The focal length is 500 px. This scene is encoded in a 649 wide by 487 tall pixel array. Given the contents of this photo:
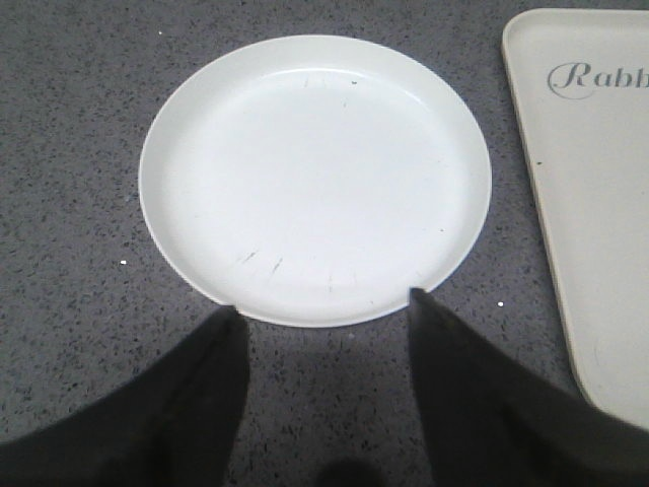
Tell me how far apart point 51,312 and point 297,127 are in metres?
0.163

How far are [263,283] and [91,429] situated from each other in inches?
6.95

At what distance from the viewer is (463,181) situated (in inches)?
10.58

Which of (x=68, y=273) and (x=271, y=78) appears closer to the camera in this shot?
(x=68, y=273)

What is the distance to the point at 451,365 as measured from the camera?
0.096 metres

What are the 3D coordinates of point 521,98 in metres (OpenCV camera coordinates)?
(0.120, -0.075, 0.307)

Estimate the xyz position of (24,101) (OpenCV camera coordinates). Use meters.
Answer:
(-0.183, -0.072, 0.306)

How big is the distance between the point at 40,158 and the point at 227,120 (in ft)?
0.352

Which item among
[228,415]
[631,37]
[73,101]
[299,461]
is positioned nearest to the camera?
[228,415]

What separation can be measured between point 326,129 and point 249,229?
0.079 m

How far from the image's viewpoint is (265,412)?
0.218 m

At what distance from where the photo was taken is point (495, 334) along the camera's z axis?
23.6 cm

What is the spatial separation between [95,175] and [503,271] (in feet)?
0.743

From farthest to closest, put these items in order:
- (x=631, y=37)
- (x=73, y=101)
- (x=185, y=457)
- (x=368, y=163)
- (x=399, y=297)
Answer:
(x=631, y=37) → (x=73, y=101) → (x=368, y=163) → (x=399, y=297) → (x=185, y=457)

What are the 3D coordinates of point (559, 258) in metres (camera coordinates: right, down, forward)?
(0.118, 0.019, 0.252)

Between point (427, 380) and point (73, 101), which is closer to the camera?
point (427, 380)

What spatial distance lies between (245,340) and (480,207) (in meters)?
0.167

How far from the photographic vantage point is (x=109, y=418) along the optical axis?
7.3 cm

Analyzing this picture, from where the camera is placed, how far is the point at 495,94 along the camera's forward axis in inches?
12.27

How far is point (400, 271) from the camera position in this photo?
0.249 meters

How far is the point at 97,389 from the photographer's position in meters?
0.223

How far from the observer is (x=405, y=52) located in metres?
0.333
